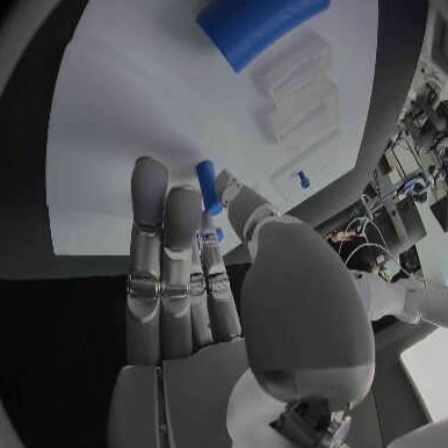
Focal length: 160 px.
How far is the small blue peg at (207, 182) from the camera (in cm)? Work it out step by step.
Actual size ≈ 4.2 cm
Edges: (203, 162), (215, 214)
Size in the image = √((215 − 203)² + (214 − 162)²) = 53 px
Distance = focal length × actual size / size in the image = 160 × 4.2 / 53 = 12.7 cm
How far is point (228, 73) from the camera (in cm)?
8.0
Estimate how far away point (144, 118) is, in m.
0.080
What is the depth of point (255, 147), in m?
0.152
